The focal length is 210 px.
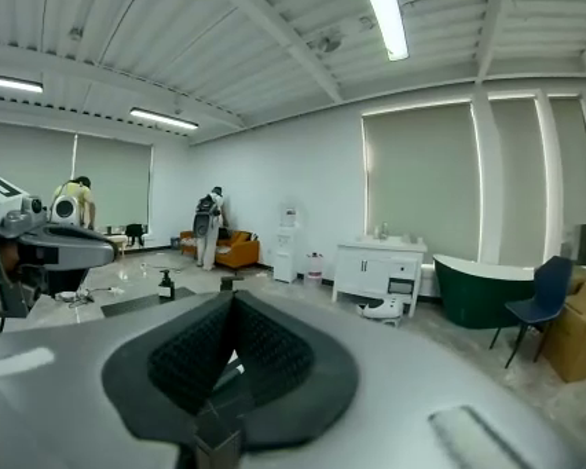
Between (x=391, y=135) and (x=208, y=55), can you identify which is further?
(x=391, y=135)

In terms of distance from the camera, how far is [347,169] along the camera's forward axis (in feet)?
10.16

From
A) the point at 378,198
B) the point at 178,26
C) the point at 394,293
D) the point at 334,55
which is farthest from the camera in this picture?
the point at 378,198

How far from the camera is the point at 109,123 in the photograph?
272.2 centimetres

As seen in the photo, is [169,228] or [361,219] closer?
[361,219]

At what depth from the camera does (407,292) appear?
243.4 centimetres

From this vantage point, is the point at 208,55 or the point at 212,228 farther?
the point at 212,228

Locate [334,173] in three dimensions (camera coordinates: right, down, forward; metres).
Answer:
(0.670, -0.905, 3.180)

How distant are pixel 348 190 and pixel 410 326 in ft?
6.36

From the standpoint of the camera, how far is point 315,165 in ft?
10.78

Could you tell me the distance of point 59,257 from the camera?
0.13m

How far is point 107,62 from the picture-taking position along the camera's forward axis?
4.013 ft

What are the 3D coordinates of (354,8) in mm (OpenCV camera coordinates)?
(693, -1854, 1192)

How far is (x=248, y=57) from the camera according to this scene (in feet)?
5.78

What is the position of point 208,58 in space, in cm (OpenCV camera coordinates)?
(-85.6, -196.9, 166.6)

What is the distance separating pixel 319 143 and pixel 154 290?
3343 mm

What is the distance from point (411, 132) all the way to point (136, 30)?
355.7 cm

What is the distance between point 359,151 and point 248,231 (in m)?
2.46

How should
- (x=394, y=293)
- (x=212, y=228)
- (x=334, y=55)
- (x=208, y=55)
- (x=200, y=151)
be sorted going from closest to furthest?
(x=208, y=55) → (x=334, y=55) → (x=394, y=293) → (x=212, y=228) → (x=200, y=151)

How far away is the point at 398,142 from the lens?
2754 mm

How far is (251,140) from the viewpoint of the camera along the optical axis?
12.329ft

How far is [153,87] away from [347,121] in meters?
2.95

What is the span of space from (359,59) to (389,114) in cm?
101.2
